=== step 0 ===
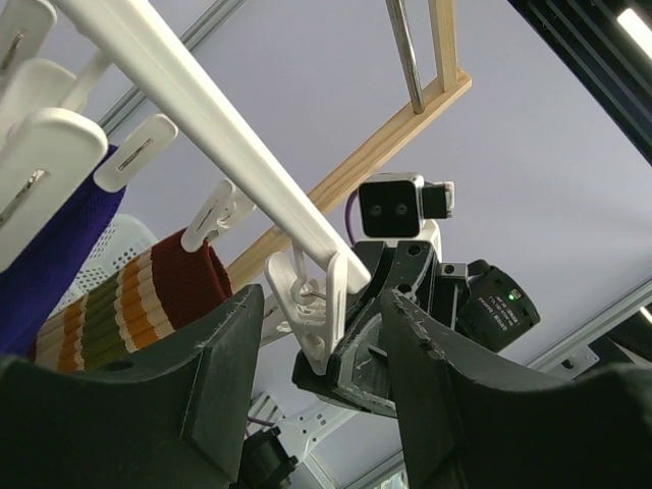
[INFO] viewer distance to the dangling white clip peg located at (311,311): 15.6 cm
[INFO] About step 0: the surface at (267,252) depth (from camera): 37.0 cm
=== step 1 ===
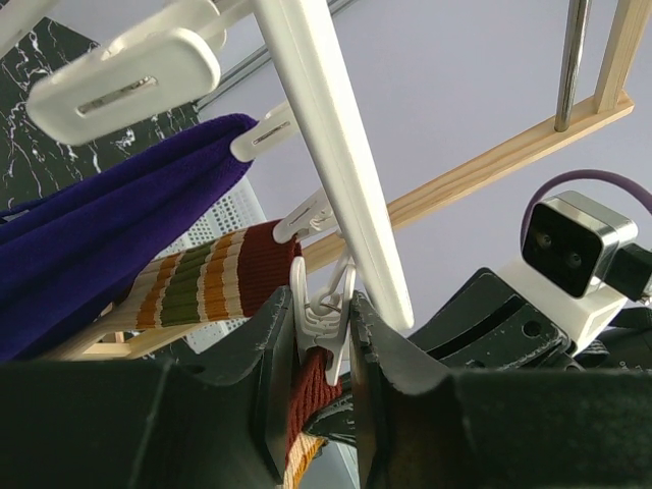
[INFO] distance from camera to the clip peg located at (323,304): 14.4 cm
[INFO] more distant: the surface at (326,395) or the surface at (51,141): The surface at (51,141)
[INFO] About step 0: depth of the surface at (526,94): 78.7 cm
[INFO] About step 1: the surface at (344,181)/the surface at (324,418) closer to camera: The surface at (344,181)
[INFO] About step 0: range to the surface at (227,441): 10.1 cm
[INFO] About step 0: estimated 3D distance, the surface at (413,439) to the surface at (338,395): 7.4 cm
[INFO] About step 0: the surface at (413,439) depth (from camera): 10.0 cm
